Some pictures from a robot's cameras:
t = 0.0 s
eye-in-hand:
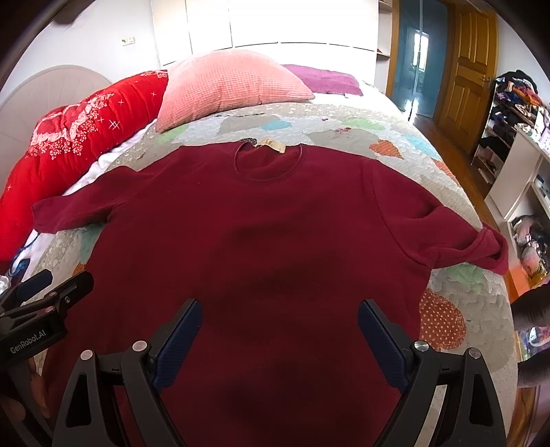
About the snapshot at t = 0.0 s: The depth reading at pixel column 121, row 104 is 39 centimeters.
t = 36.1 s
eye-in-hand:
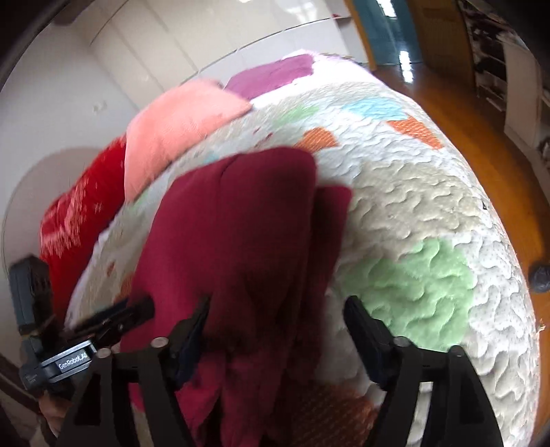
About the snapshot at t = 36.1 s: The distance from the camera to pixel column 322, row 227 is 16 centimeters.
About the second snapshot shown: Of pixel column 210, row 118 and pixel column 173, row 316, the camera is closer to pixel column 173, row 316.
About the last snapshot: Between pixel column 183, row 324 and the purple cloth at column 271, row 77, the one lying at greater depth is the purple cloth at column 271, row 77.
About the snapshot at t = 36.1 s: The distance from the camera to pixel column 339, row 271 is 15 centimeters.
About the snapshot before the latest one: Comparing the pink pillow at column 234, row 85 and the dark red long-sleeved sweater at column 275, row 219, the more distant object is the pink pillow.
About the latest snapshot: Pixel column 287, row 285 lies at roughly 13 centimeters from the camera.
